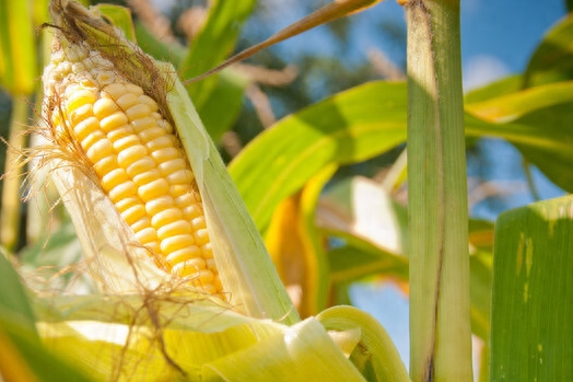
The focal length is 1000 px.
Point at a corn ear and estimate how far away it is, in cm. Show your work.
Location: (110, 200)
Edge pixels: (50, 3), (252, 316)
Span in the image = √((252 − 50)² + (316 − 3)²) = 373 px
Real span ≈ 18.1 cm
Distance = focal length × real span ÷ span in the image = 1000 × 18.1 ÷ 373 = 48.5 cm
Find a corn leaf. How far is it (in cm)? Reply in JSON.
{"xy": [382, 127], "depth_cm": 70.1}
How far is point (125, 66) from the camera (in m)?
0.52
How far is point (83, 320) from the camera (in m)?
0.40
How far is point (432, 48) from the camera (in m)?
0.45
